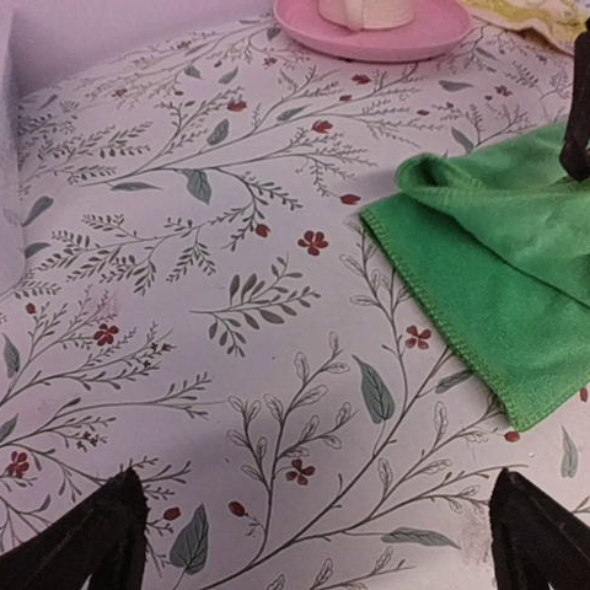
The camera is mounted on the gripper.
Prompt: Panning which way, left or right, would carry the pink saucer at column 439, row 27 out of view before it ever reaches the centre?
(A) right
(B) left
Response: B

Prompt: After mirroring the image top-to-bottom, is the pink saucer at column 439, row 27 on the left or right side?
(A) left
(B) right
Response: B

